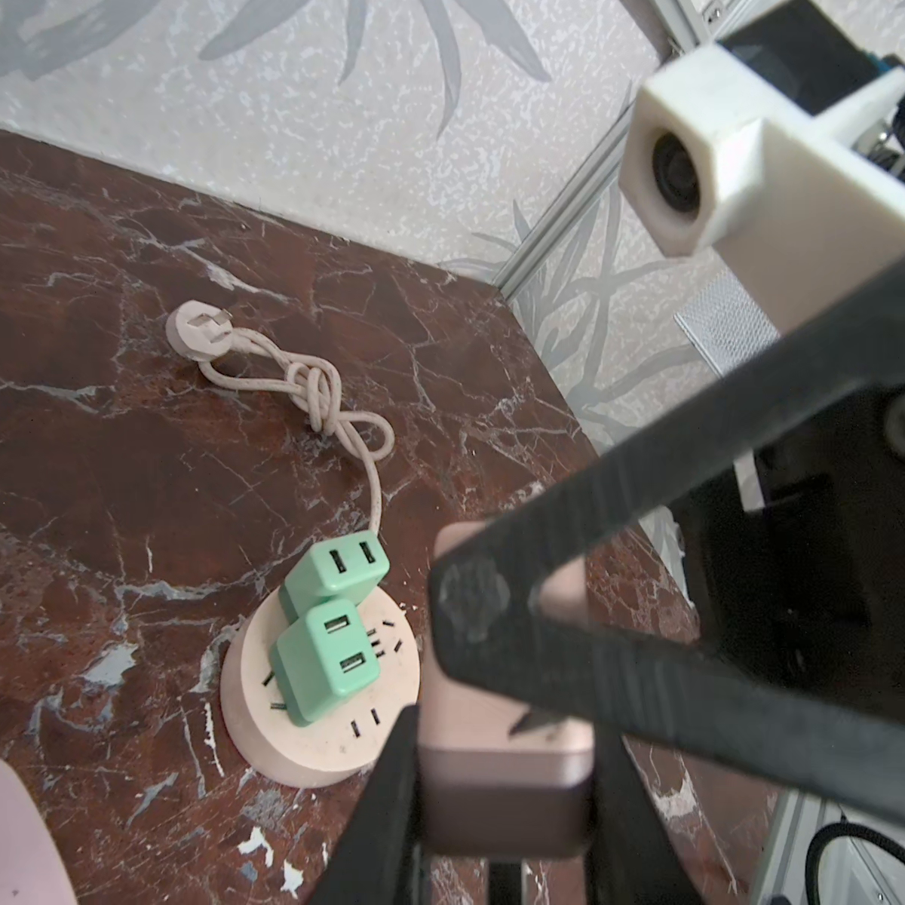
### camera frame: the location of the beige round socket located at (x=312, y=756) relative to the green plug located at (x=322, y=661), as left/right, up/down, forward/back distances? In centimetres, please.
left: 1.2 cm, down: 4.9 cm and forward: 1.8 cm

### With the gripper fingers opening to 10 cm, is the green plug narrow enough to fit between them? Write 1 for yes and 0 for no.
1

